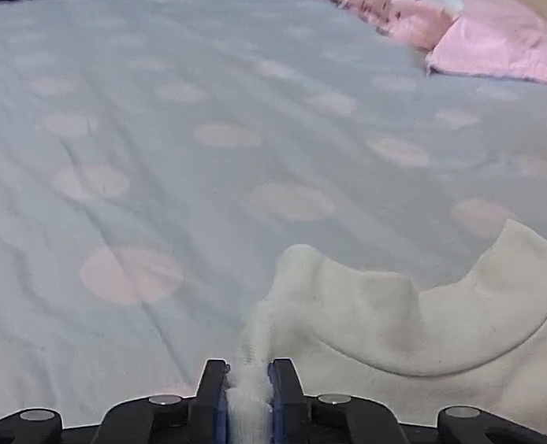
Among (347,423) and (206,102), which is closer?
(347,423)

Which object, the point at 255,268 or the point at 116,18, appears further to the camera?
the point at 116,18

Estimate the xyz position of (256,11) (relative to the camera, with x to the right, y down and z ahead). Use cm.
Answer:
(-3.5, -46.5, 124.4)

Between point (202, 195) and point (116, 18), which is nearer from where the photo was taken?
point (202, 195)

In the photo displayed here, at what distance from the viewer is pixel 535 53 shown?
3.317 feet

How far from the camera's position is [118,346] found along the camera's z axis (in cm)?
35.2

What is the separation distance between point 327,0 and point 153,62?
0.708 m

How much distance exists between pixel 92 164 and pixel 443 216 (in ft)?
1.118

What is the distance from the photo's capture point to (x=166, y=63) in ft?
2.834

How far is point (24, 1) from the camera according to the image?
1.262 m

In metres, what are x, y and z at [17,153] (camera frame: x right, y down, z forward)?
(-0.267, -0.073, 0.573)

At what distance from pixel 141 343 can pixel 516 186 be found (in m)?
0.443

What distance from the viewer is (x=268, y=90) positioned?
78.3 cm

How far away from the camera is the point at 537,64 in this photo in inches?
39.32

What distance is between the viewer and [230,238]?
469mm

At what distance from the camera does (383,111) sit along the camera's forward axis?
0.758 metres

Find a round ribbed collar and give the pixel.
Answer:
[470, 362]

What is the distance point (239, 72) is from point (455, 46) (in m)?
0.414
